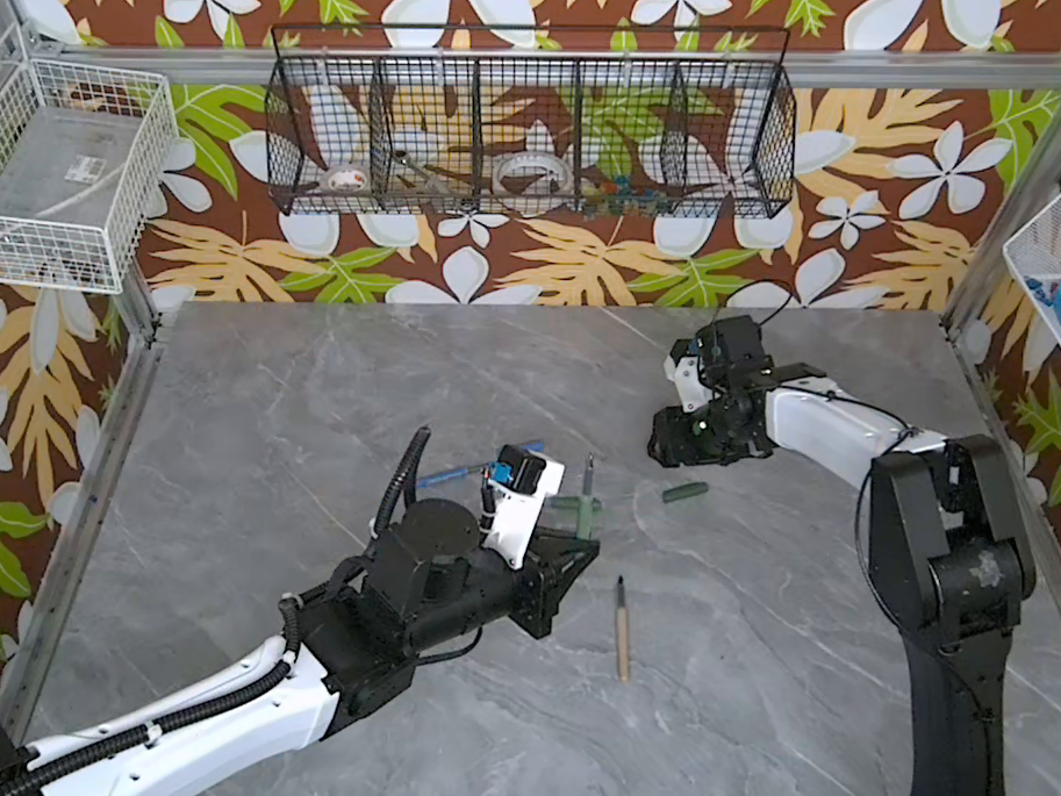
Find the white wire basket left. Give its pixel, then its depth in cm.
(49, 173), 87.4 cm
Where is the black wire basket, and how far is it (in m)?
(382, 119), 0.986 m
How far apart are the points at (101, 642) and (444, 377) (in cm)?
52.0
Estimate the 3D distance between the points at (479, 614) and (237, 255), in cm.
73.5
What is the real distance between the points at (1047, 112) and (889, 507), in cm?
69.4
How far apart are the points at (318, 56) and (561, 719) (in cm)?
75.2
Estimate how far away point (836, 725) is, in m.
0.870
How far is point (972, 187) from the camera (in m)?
1.092
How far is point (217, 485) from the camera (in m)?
1.058
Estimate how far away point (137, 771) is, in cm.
46.2
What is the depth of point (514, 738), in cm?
86.1
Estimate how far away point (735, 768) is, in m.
0.845
